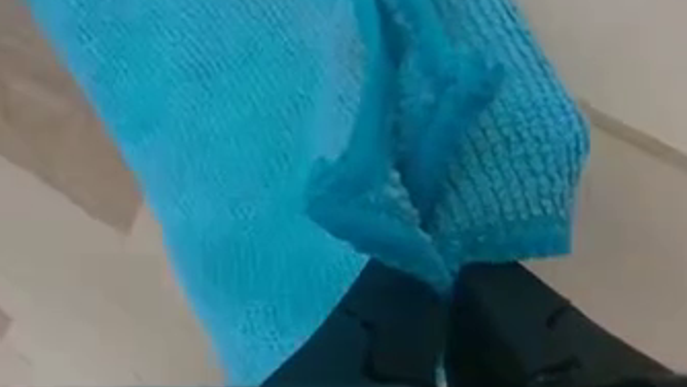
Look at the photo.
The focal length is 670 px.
1. So which is further, the surface at (x=673, y=122) or the surface at (x=35, y=52)?
The surface at (x=35, y=52)
2. Work out how far the surface at (x=293, y=75) is from the camera's viewpoint. I need it in millimetres.
Around 160 millimetres
3. need distance the surface at (x=293, y=75) to the surface at (x=398, y=114)
I need it in millimetres.
Around 48 millimetres
4. Give the depth of the surface at (x=605, y=138) relative to the camera. I need it in millimetres.
Around 147 millimetres
